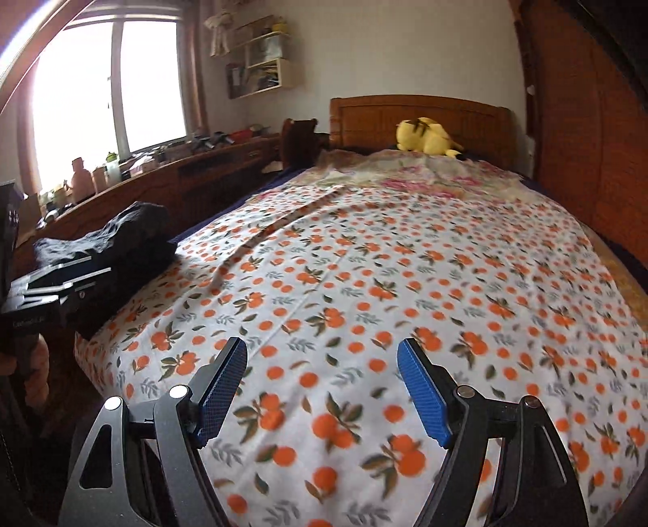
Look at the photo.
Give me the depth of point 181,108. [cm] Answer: Approximately 133.8 centimetres.
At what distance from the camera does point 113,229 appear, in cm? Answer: That's 40.1 centimetres.
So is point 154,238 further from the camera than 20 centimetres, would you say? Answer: Yes
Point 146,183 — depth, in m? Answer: I'd estimate 0.898 metres.
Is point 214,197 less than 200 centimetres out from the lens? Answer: Yes
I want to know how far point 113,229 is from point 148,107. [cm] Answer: Somewhere around 147.4 centimetres.
